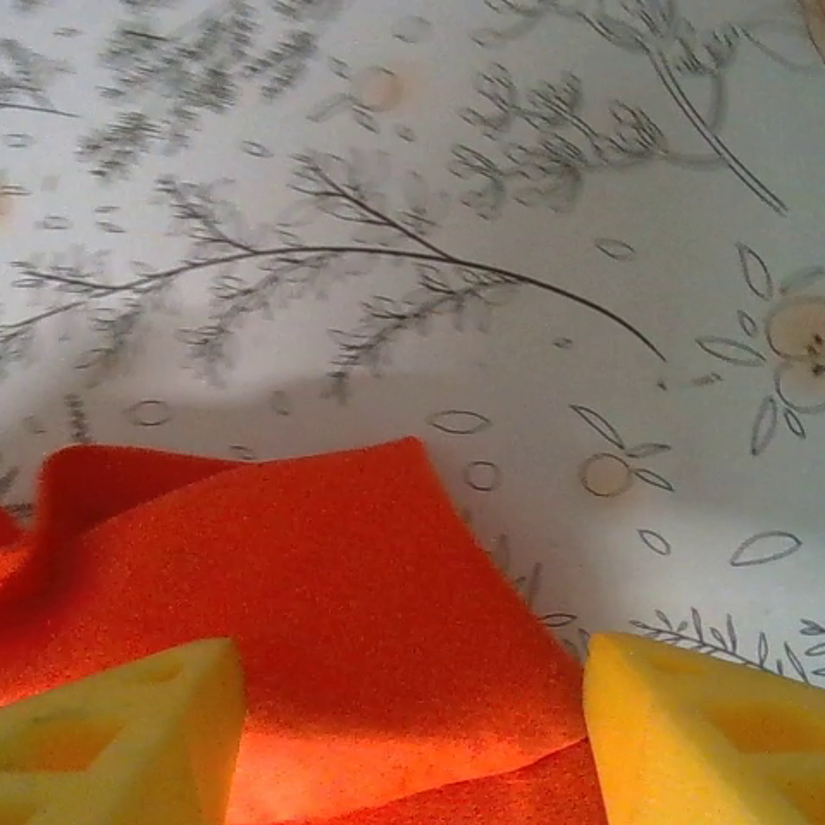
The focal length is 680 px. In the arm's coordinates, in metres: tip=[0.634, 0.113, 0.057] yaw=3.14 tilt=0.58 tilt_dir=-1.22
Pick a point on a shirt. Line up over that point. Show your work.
Shirt: at (316, 586)
Going straight down, the gripper lands at: (422, 659)
Offset right in the picture ≈ -0.017 m
Offset up in the picture ≈ 0.010 m
Picture right, in the arm's axes = (cos(yaw), sin(yaw)) = (cos(3.14), sin(3.14)) = (-1.000, 0.002)
Picture up, in the arm's axes = (-sin(yaw), cos(yaw)) = (-0.002, -1.000)
Move = offset right * picture right + offset up * picture up = -0.017 * (-1.000, 0.002) + 0.010 * (-0.002, -1.000) = (0.017, -0.010) m
Goal = tip + move = (0.634, 0.113) + (0.017, -0.010) = (0.651, 0.103) m
Length of the move = sqrt(0.017^2 + (-0.010)^2) = 0.01972 m
Lined up before moving (within 0.02 m)? 0.01972 < 0.02, so yes
